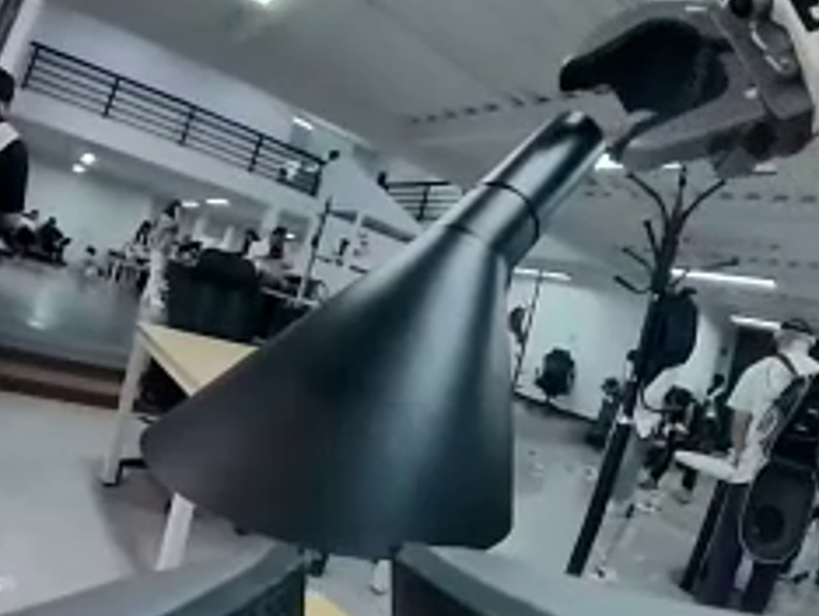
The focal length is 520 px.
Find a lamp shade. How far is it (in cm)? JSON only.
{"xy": [362, 432], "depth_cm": 16.9}
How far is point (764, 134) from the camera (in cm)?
25.6
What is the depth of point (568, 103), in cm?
339.1
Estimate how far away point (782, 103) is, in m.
0.24
